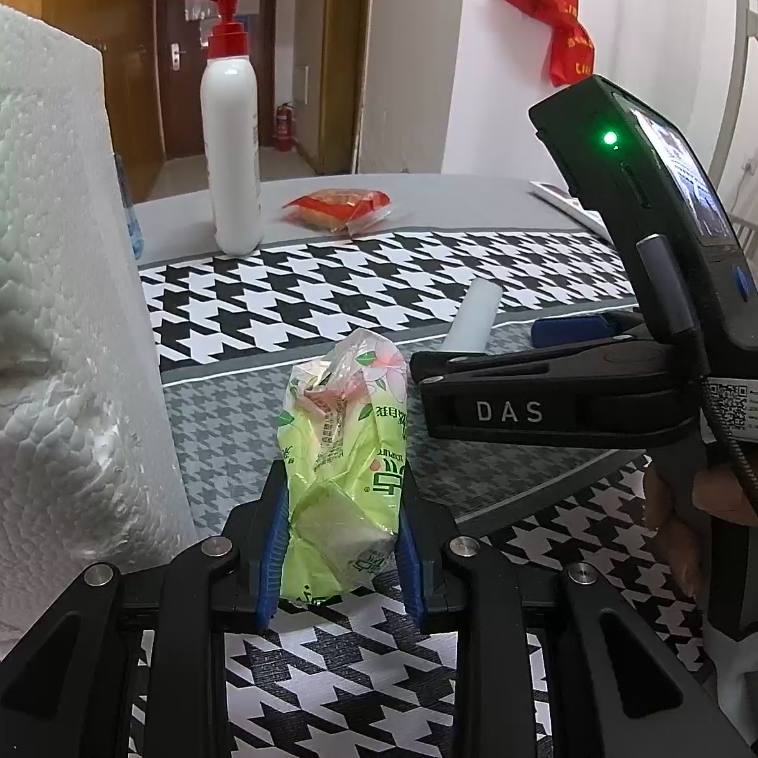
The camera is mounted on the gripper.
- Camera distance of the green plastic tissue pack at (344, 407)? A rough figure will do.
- 0.12 m
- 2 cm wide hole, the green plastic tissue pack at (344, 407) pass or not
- no
